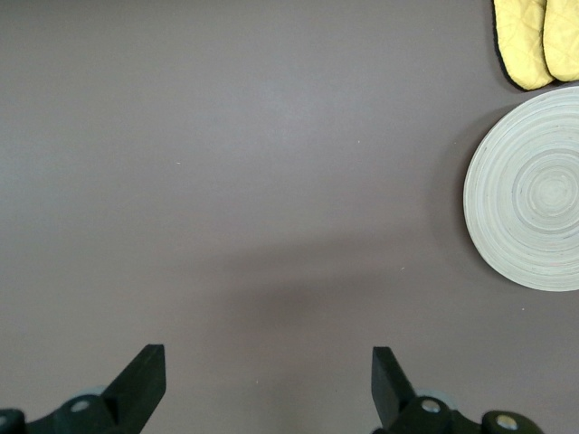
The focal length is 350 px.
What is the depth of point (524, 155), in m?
0.516
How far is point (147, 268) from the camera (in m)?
0.571
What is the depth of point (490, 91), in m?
0.518
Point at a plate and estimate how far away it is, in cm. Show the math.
Position in the image: (521, 184)
Endpoints: (521, 105), (521, 284)
Size in pixels = 284 - 105 = 179 px
Physical size: about 26.9 cm
Depth = focal length * physical size / size in pixels = 350 * 26.9 / 179 = 52.6 cm
